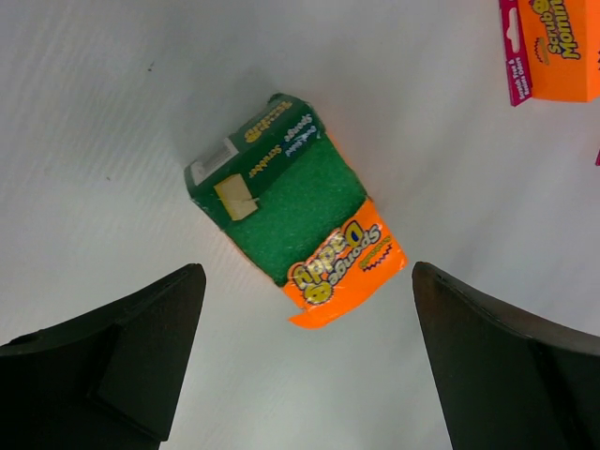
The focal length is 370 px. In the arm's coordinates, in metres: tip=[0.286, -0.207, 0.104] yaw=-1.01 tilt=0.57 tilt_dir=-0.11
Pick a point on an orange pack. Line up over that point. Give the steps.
Orange pack: at (561, 28)
Where the gripper would land: (276, 229)
Offset right in the image ≈ 0.184 m
Offset up in the image ≈ 0.094 m
Image right, in the arm's axes = (cos(yaw), sin(yaw)) = (cos(-1.01), sin(-1.01)) = (0.532, -0.847)
Image up, in the arm's axes = (-sin(yaw), cos(yaw)) = (0.847, 0.532)
Move = offset right × image right + offset up × image up = 0.184 × (0.532, -0.847) + 0.094 × (0.847, 0.532) = (0.178, -0.106) m
Target = tip + move = (0.286, -0.207) + (0.178, -0.106) = (0.464, -0.313) m
Distance to move = √(0.178² + (-0.106)²) = 0.207 m
Lined up before moving (within 0.02 m)? 0.207 ≥ 0.02, so no
